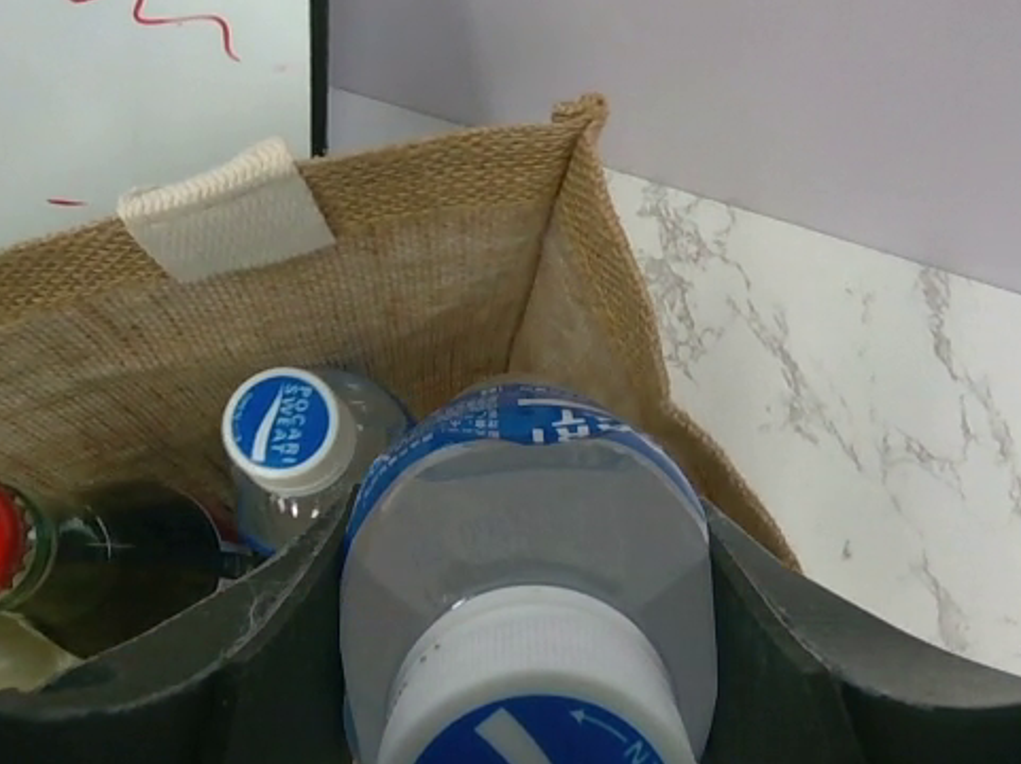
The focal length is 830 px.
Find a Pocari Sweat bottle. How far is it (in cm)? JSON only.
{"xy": [527, 591], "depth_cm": 9.9}
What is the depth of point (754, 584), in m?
0.101
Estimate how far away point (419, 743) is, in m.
0.082
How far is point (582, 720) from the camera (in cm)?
8.3
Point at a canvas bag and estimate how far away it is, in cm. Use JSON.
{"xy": [79, 357], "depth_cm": 22.2}
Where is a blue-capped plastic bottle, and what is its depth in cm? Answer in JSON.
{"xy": [304, 431], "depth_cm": 20.7}
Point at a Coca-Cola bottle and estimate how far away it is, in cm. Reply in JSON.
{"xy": [98, 563], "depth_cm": 20.5}
